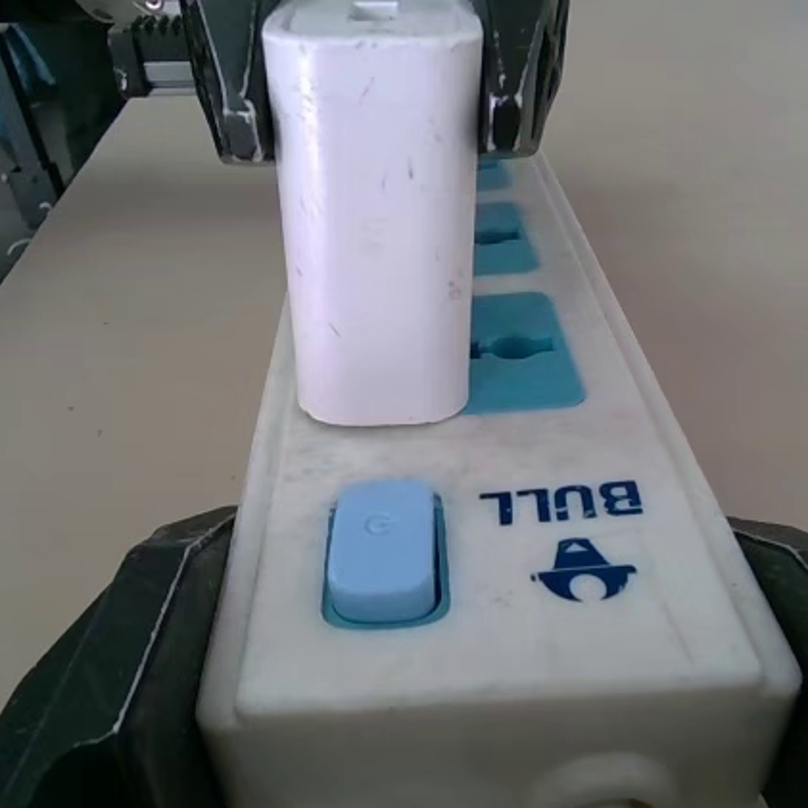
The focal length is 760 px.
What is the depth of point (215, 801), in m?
0.070
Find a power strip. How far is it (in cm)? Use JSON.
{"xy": [576, 634], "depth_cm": 7.1}
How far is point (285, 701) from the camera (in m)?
0.067
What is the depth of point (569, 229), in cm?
14.4
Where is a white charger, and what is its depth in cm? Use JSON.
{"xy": [371, 231], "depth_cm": 8.6}
